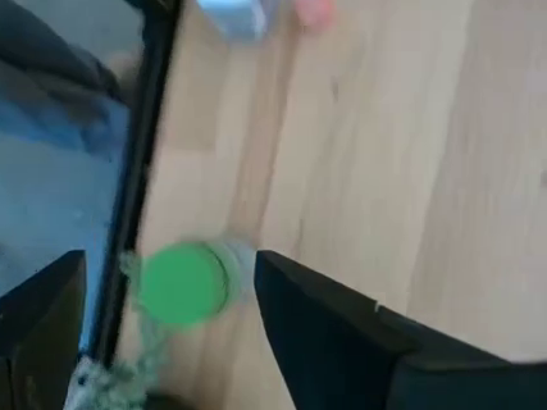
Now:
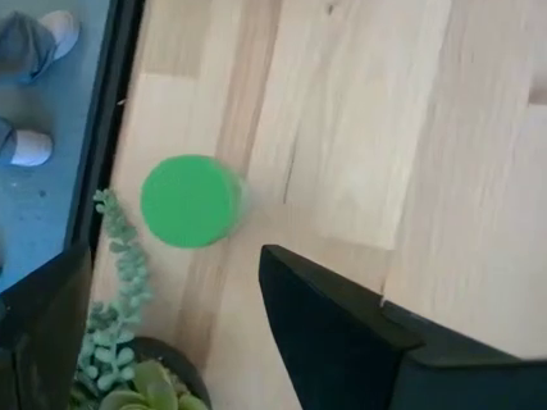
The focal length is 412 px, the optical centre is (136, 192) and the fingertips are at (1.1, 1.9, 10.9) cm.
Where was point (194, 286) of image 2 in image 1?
[210, 348]
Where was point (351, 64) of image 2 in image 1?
[356, 143]
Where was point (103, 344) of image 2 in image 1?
[118, 401]
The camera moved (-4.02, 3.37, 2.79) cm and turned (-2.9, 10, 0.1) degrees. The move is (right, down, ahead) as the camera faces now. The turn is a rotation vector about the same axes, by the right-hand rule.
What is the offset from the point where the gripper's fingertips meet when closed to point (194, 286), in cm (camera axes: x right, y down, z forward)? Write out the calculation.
Same point in image 1: (210, 348)
Lens distortion: small
With the camera's turn undone = (210, 348) rotated by (2.9, -10, -0.1) degrees = (137, 322)
Parallax in x = 137 − 194 = -57 px
Pixels from centre = 137 − 136 = 1 px
Depth = (focal length × move right − pixels from centre × move ahead) / parallax = (412 × (-4.02) − 1 × 2.79) / (-57) = (-1656.24 − 2.79) / (-57) = -1659.03 / (-57) = 29.1 cm
Right of the camera = (x − centre x) × depth / focal length = (194 − 136) × 29.1 / 412 = 4.1 cm
Down from the camera = (y − centre y) × depth / focal length = (286 − 192) × 29.1 / 412 = 6.6 cm
From the fingertips = (right, down, depth) − fingertips = (4.1, 6.6, 29.1) − (1.1, 1.9, 10.9) = (3.0, 4.7, 18.2) cm
Between the fingers? no
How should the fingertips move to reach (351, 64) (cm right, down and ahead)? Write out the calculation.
Same point in image 1: (356, 143)
Lens distortion: small
With the camera's turn undone = (356, 143) rotated by (2.9, -10, -0.1) degrees = (272, 126)
Parallax in x = 272 − 351 = -79 px
Pixels from centre = 272 − 136 = 136 px
Depth = (focal length × move right − pixels from centre × move ahead) / parallax = (412 × (-4.02) − 136 × 2.79) / (-79) = (-1656.24 − 379.44) / (-79) = -2035.68 / (-79) = 25.8 cm
Right of the camera ≈ 13.6 cm
Down from the camera ≈ -8.1 cm
From the fingertips = (right, down, depth) − fingertips = (13.6, -8.1, 25.8) − (1.1, 1.9, 10.9) = (12.5, -10.0, 14.9) cm
Between the fingers? no
